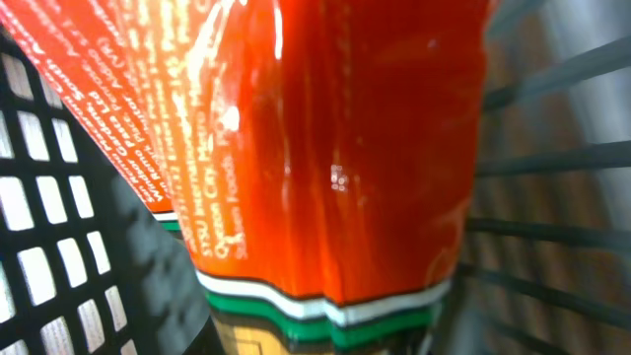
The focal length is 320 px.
Question: between the surface at [73, 291] and the surface at [109, 218] which is further from camera
(A) the surface at [73, 291] (B) the surface at [109, 218]
Answer: (B)

Question: Please tell me the depth of the surface at [113, 265] as seen from the camera.
(A) 30.9 in (B) 8.2 in (C) 15.9 in (D) 4.2 in
Answer: (B)

Question: Is the separation between the surface at [52, 236] and the camera under 5 in?
(A) Yes (B) No
Answer: (B)

Question: Nearer to camera: the surface at [32, 220], or the surface at [125, 315]?
(A) the surface at [32, 220] (B) the surface at [125, 315]
Answer: (A)

